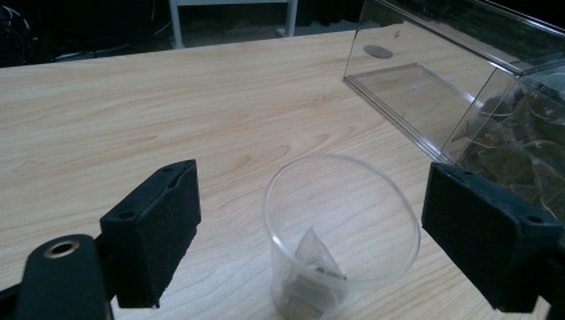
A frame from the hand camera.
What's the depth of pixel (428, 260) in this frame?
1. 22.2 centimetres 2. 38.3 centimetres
1.
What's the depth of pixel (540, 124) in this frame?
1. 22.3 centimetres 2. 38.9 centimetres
1.
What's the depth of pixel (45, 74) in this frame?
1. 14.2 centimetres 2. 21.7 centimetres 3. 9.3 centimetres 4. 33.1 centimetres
4.
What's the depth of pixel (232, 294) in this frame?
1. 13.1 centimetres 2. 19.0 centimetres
2.
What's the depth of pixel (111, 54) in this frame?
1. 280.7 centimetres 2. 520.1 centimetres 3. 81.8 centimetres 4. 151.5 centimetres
4.
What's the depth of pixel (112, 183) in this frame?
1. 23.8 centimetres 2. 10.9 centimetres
1.
